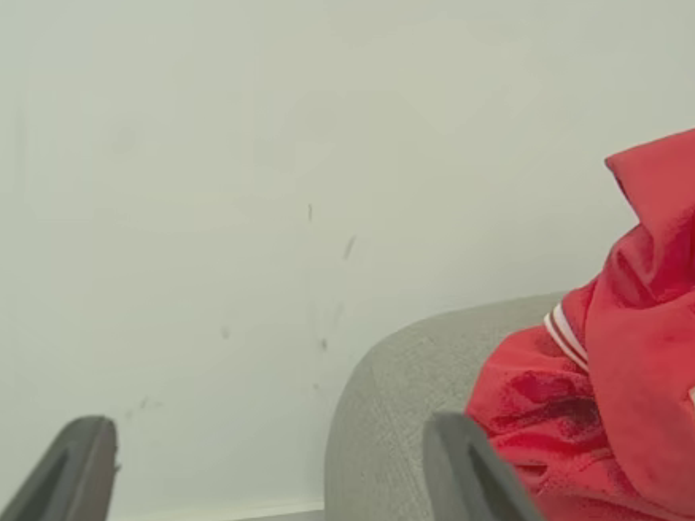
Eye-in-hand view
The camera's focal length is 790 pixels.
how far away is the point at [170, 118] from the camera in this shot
662 mm
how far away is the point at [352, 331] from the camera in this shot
729 mm
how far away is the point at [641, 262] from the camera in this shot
341 mm
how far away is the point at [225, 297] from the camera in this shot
708 mm
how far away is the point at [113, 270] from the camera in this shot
689 mm
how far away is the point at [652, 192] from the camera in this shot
355 mm
